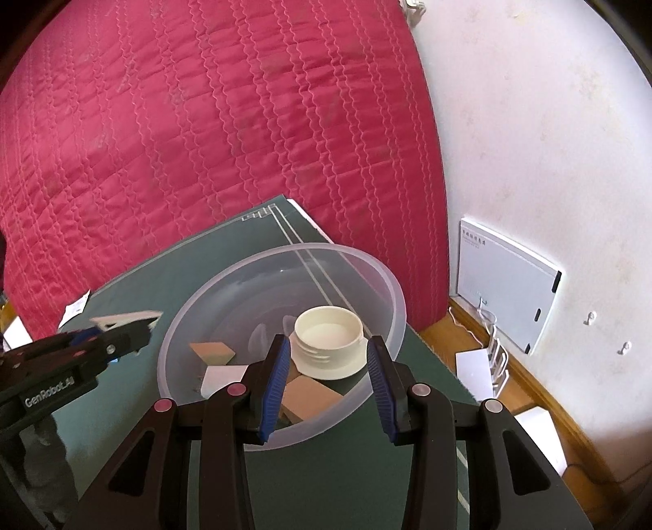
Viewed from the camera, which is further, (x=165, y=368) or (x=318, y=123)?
(x=318, y=123)

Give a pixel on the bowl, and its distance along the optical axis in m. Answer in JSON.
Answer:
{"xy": [379, 281], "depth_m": 0.220}

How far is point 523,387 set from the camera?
625mm

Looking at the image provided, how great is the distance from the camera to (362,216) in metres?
0.68

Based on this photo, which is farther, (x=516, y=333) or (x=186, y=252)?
(x=516, y=333)

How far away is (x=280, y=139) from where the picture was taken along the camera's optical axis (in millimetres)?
534

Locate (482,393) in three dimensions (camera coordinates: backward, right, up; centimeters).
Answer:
(-68.2, 53.9, -40.6)

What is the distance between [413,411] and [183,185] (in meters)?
0.63

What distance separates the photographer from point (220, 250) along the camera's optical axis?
0.44m

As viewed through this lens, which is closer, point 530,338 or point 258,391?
point 258,391

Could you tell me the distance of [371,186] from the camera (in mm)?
652

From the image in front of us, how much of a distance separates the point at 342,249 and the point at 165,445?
23.9cm

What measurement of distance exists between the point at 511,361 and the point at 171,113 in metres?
1.25

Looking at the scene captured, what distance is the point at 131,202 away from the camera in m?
0.47

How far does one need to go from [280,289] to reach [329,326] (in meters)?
0.11

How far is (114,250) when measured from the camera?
0.50 m

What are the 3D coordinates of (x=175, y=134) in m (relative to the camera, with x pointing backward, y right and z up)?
(-0.441, -0.352, 0.330)

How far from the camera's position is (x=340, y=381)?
17.2 cm
